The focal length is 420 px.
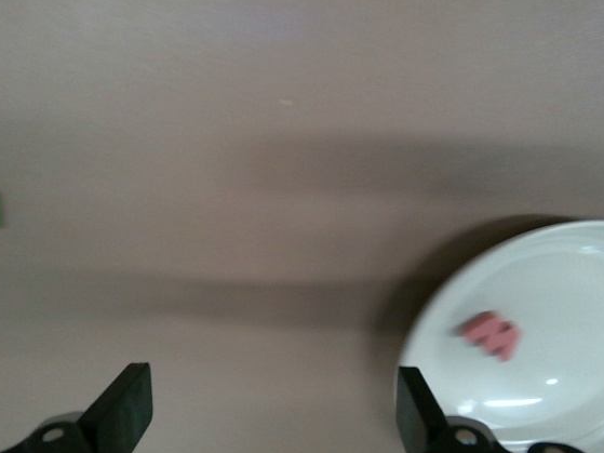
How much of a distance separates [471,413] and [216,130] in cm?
25.0

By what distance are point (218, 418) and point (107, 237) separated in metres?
0.144

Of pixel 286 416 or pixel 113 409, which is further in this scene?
pixel 286 416

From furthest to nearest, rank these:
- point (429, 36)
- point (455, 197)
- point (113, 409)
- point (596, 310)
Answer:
point (596, 310)
point (455, 197)
point (429, 36)
point (113, 409)

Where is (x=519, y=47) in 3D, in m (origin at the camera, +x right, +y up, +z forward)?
(0.112, 0.093, 0.213)

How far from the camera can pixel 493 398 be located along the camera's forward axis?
0.926 feet

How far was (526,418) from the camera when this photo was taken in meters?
0.290

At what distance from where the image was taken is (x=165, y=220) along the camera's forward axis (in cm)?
23.7

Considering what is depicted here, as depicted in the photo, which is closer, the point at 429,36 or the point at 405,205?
the point at 429,36

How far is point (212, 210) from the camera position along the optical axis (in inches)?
9.30

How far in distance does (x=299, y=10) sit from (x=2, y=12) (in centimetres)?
14.3

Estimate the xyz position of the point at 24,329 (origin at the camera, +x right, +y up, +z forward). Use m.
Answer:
(-0.171, -0.063, 0.257)

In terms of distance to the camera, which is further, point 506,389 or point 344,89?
point 506,389

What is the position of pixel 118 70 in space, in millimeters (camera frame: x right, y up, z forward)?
(-93, 79, 210)

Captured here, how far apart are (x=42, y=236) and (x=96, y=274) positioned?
0.118ft

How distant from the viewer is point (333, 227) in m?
0.242

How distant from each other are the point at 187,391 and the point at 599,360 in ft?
0.902

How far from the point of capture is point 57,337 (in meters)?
0.260

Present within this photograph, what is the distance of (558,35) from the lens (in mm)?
212

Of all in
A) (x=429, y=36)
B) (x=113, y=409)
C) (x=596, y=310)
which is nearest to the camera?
(x=113, y=409)

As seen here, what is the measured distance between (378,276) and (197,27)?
0.553ft

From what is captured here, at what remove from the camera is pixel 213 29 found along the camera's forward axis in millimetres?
206

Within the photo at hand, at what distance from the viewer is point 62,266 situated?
0.801 feet
